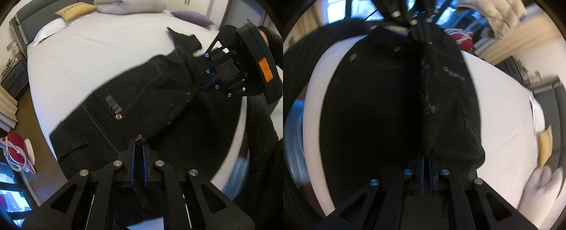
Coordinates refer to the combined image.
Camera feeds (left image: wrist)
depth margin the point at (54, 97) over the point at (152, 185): 19.3cm
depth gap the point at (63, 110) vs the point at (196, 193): 19.3cm
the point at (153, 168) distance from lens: 7.4cm
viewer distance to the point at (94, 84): 27.5cm
